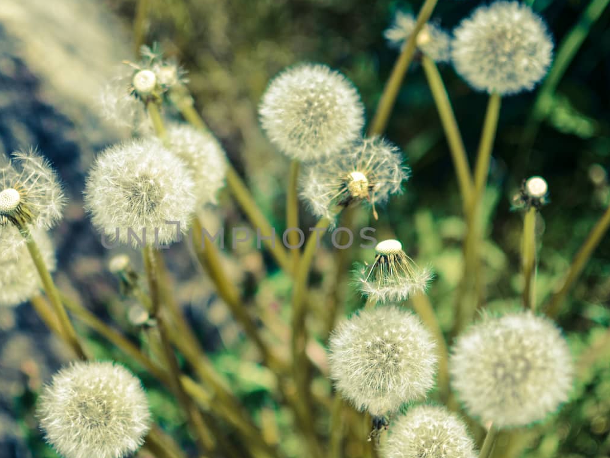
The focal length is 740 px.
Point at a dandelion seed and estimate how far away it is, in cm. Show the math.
Pixel: (512, 369)
Endpoints: (450, 376), (571, 362)
Apparent size = √((571 − 450)² + (376 − 362)²) = 122 px
True size ≈ 4.0 cm
Depth = focal length × true size / apparent size = 740 × 4.0 / 122 = 24.3 cm
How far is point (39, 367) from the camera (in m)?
0.454
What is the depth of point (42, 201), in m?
0.274
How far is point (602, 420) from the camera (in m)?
0.432
